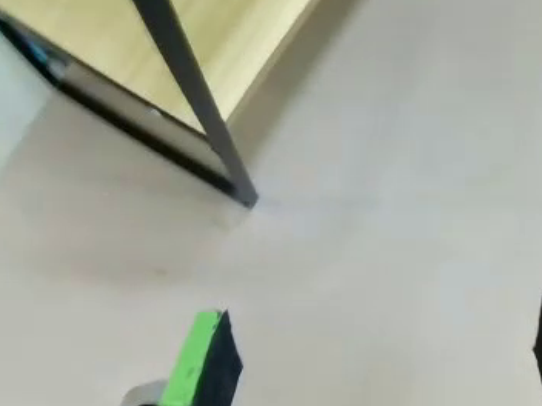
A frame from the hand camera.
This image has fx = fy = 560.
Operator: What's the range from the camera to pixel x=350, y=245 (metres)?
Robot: 0.416m
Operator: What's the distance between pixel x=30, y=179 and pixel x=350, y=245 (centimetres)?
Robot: 26.7cm
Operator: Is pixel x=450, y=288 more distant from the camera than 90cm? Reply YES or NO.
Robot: NO
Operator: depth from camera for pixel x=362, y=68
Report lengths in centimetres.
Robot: 44.2cm
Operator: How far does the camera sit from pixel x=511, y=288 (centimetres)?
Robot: 40.2cm
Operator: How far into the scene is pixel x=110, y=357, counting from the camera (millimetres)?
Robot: 408mm
